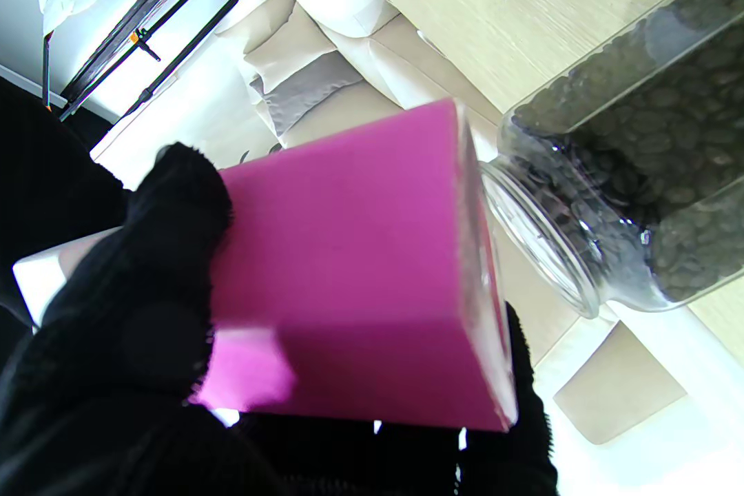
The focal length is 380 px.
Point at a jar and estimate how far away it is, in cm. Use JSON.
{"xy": [630, 173], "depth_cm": 13.7}
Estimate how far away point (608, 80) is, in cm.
15.3
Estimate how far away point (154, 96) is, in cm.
102.4
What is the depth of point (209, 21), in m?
1.004
